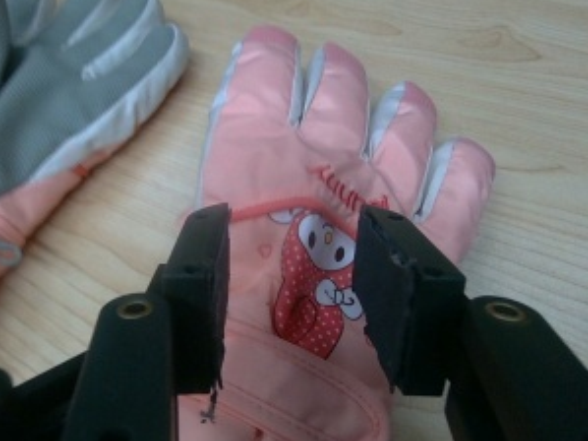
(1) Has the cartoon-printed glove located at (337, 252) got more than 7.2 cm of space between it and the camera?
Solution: yes
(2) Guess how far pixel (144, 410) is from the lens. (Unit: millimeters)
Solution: roughly 48 mm
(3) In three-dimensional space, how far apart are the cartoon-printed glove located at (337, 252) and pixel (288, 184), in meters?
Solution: roughly 0.03 m
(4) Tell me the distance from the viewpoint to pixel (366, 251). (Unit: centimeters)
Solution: roughly 10 cm
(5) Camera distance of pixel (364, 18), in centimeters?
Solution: roughly 24 cm
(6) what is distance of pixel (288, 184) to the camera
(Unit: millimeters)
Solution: roughly 153 mm
